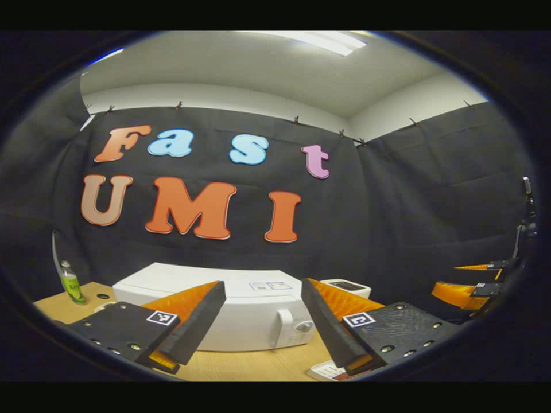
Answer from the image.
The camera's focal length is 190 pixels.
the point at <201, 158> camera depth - 78.6 cm
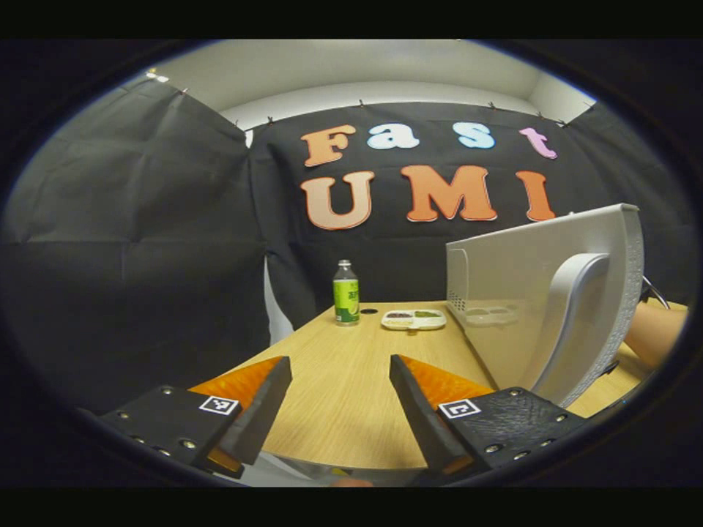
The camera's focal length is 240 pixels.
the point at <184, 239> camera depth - 62.6 cm
